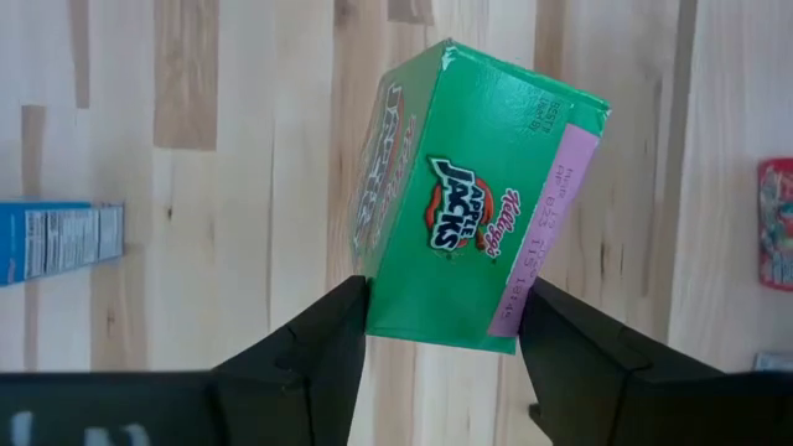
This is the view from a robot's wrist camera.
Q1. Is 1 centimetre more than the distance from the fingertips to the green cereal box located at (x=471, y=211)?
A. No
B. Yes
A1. A.

